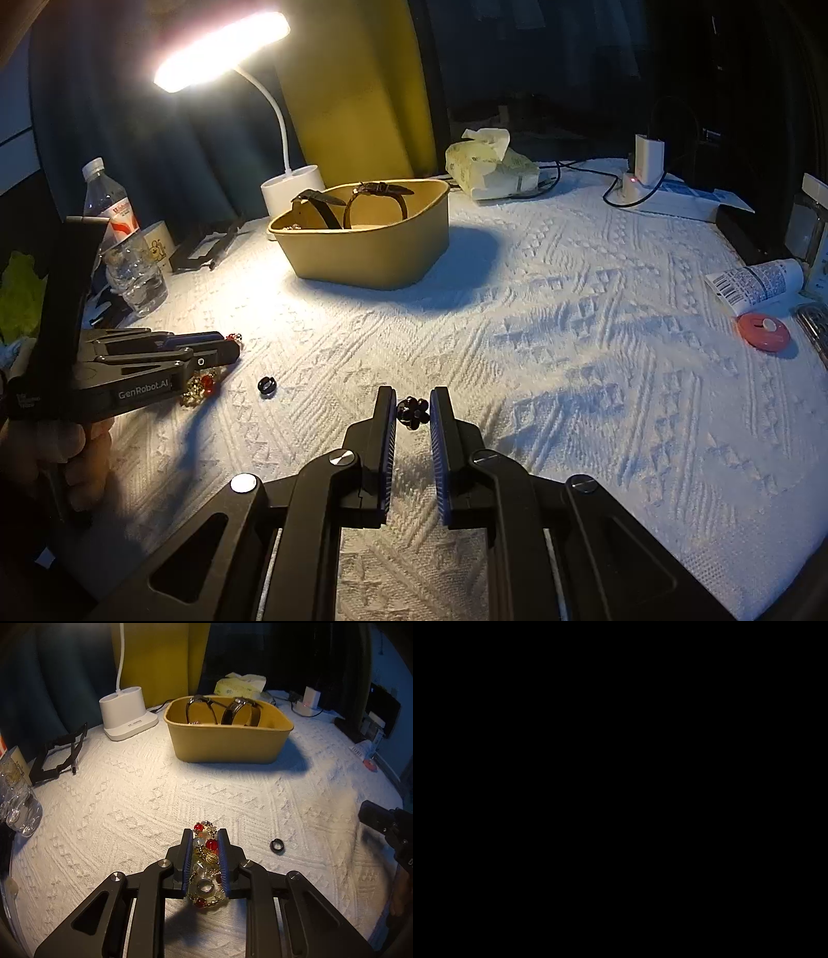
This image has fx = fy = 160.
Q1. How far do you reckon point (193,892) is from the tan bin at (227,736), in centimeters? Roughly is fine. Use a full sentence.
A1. The segment joining point (193,892) and the tan bin at (227,736) has a length of 15 cm.

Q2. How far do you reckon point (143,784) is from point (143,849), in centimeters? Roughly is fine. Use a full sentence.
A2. The segment joining point (143,784) and point (143,849) has a length of 8 cm.

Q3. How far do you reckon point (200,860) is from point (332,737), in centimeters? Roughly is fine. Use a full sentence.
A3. The segment joining point (200,860) and point (332,737) has a length of 40 cm.

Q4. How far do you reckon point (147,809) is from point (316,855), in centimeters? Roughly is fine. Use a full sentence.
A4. The segment joining point (147,809) and point (316,855) has a length of 17 cm.

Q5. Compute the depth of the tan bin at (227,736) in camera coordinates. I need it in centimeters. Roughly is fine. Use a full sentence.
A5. The z-distance from the camera to the tan bin at (227,736) is 16 cm.

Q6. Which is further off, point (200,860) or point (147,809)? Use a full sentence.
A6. Of the pair point (200,860) and point (147,809), the one farther out is point (147,809).

